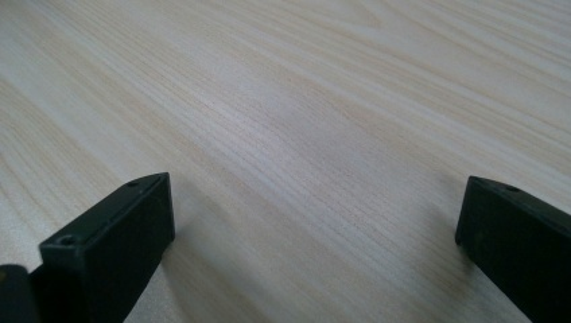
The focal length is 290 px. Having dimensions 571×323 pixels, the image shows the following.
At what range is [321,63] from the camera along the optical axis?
0.431 ft

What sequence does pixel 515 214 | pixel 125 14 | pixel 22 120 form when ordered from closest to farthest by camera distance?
pixel 515 214
pixel 22 120
pixel 125 14

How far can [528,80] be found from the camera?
12.7 cm

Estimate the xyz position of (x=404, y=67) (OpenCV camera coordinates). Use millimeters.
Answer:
(53, -42, 130)

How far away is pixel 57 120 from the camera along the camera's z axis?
0.388 feet

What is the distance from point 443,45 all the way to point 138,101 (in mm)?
140

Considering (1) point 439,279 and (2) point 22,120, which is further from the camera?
(2) point 22,120

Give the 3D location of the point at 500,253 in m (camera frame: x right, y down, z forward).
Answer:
(0.053, 0.023, 0.072)

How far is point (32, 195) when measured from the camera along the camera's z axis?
4.08 inches

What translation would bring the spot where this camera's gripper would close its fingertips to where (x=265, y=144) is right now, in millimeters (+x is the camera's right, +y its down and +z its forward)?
(-16, -13, 0)

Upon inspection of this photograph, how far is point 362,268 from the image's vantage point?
0.092 meters

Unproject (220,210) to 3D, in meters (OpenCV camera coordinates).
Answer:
(-0.022, 0.017, 0.101)

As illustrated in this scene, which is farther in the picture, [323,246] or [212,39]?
[212,39]

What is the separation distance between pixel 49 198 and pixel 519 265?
0.468ft

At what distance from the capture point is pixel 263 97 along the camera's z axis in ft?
0.403

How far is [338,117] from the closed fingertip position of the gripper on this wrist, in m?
0.028

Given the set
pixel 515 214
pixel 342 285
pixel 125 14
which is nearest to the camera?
pixel 515 214

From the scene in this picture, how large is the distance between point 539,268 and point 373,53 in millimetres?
103

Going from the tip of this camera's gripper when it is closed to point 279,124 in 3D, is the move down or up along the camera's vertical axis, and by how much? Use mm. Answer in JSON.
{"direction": "up", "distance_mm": 21}

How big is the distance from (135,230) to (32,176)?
3.04 inches

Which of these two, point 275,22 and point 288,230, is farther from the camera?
point 275,22

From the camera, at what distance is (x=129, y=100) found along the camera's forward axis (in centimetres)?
12.2

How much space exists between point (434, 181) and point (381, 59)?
0.199ft

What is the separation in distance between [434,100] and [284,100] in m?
0.063

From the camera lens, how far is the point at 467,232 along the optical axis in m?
0.081

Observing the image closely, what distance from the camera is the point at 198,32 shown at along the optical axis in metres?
0.140

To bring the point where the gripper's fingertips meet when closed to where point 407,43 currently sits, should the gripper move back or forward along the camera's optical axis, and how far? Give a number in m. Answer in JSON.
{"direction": "forward", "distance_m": 0.025}
